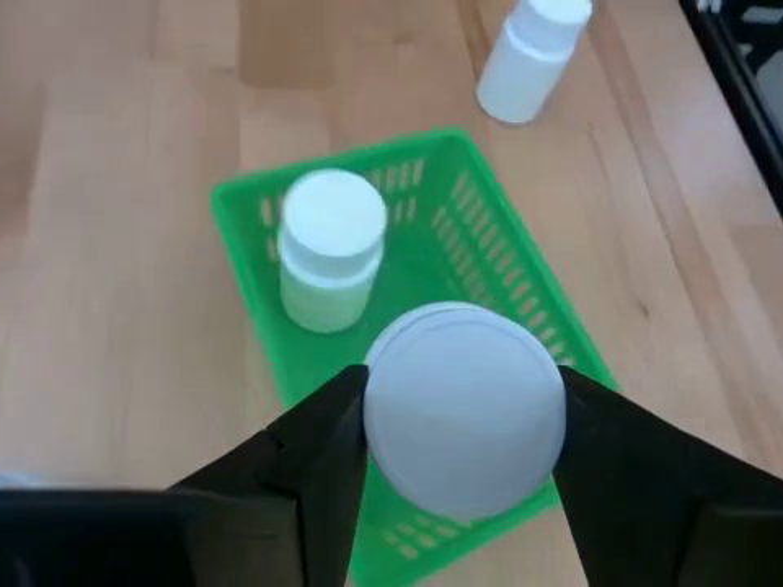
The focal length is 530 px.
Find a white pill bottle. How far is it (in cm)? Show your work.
Location: (465, 405)
Opposite edges: (464, 304), (464, 522)
Size in pixels = 522 - 304 = 218 px
True size ≈ 4.1 cm
Depth = focal length × true size / size in pixels = 530 × 4.1 / 218 = 10.0 cm
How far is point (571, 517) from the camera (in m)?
0.090
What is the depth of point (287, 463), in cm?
6.5
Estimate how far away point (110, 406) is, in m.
0.214
